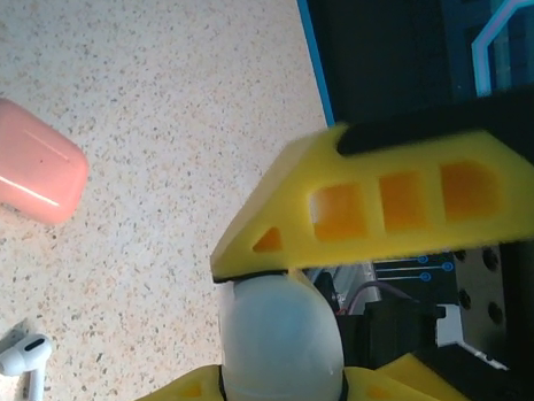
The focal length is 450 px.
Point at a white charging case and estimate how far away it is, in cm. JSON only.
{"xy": [279, 348], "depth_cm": 7.1}
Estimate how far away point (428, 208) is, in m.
0.081
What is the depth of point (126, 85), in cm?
28.7
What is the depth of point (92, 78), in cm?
26.1
